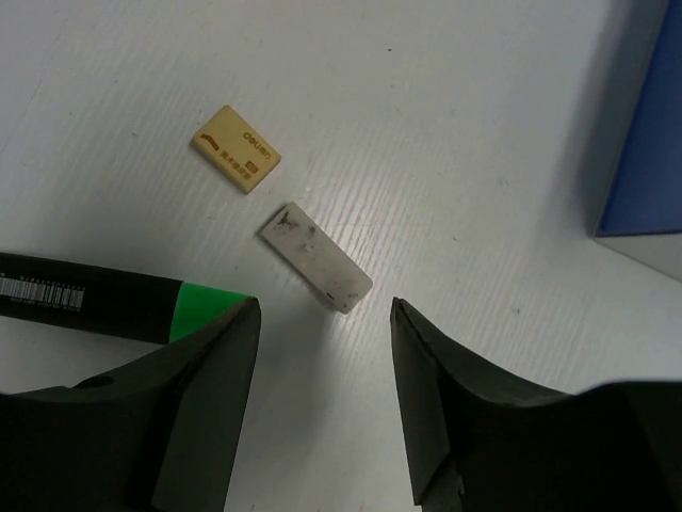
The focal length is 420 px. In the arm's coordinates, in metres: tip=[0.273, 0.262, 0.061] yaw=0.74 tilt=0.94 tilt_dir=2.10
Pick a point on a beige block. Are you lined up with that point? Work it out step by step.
Beige block: at (232, 146)
Going straight down, the gripper lands at: (300, 299)
Offset right in the picture: about -0.032 m
Offset up in the picture: about 0.066 m
Picture right, in the arm's axes = (cos(yaw), sin(yaw)) = (cos(0.74), sin(0.74)) = (0.738, 0.674)
Picture up, in the arm's axes = (-sin(yaw), cos(yaw)) = (-0.674, 0.738)
Move = offset right * picture right + offset up * picture up = -0.032 * (0.738, 0.674) + 0.066 * (-0.674, 0.738) = (-0.068, 0.027) m
New position = tip + move = (0.273, 0.262) + (-0.068, 0.027) = (0.205, 0.289) m
Length of the move = sqrt((-0.068)^2 + 0.027^2) = 0.073 m
Lined up (within 0.02 m)? 0.073 >= 0.02, so no
